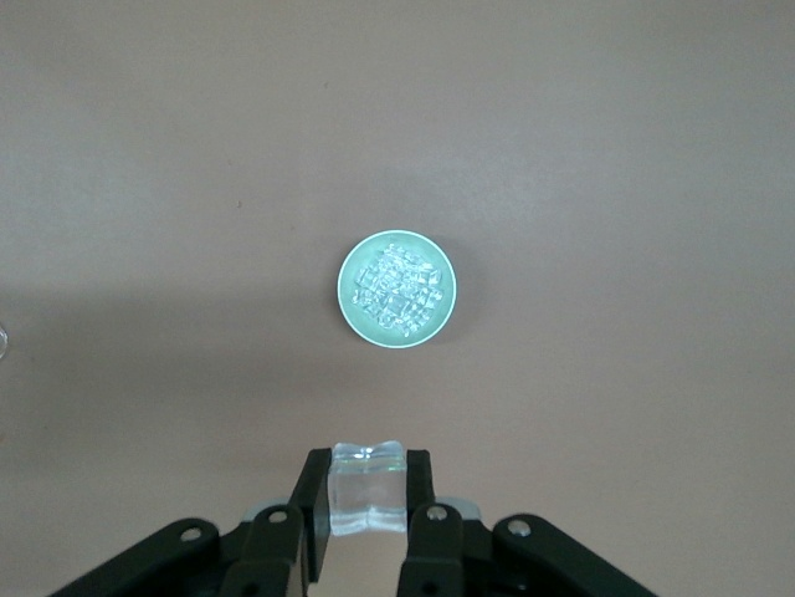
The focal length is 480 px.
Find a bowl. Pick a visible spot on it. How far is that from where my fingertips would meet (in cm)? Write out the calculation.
Where the fingertips would meet: pixel (368, 475), depth ≈ 16.4 cm
Bowl: pixel (354, 315), depth ≈ 57.1 cm
Ahead = object depth - fingertip depth = 57.1 - 16.4 = 40.7 cm
Right of the fingertips ≈ -4.3 cm
Down from the fingertips ≈ -4.2 cm
Total distance = sqrt(ahead^2 + right^2 + down^2) = sqrt(40.7^2 + (-4.3)^2 + (-4.2)^2) = 41.1 cm
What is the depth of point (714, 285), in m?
0.590
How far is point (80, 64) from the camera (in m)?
0.564
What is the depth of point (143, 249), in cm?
59.3
